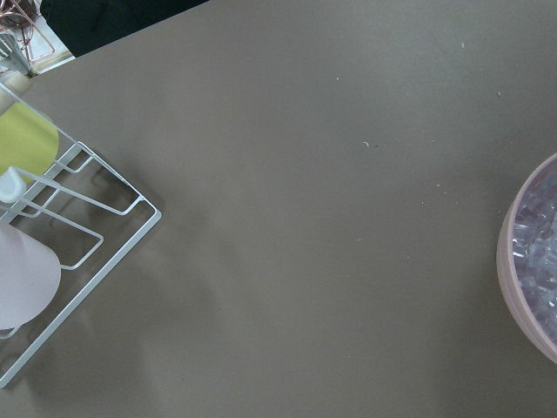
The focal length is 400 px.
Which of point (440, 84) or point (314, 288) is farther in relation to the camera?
point (440, 84)

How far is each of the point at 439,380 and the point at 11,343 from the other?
409mm

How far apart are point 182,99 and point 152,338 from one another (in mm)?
264

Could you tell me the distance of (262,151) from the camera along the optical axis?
17.32 inches

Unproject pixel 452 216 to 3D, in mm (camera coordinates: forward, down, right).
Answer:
(401, 5, 172)

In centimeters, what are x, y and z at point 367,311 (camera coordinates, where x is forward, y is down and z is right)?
(38.1, 9.4, 8.3)

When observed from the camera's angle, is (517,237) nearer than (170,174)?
Yes

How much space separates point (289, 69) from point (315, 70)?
0.099 feet

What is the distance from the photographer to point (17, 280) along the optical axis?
0.959 feet

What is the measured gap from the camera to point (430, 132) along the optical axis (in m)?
0.430

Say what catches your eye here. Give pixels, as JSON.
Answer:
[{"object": "wire cup rack", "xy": [79, 226]}]

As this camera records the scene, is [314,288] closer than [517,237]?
No

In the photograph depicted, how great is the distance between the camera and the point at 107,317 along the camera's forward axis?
400 millimetres

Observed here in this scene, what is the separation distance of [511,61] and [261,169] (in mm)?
302

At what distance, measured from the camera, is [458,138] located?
1.394 feet

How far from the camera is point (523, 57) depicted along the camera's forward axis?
44.7 cm

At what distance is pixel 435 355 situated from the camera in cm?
36.4

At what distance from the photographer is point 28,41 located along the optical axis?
629mm
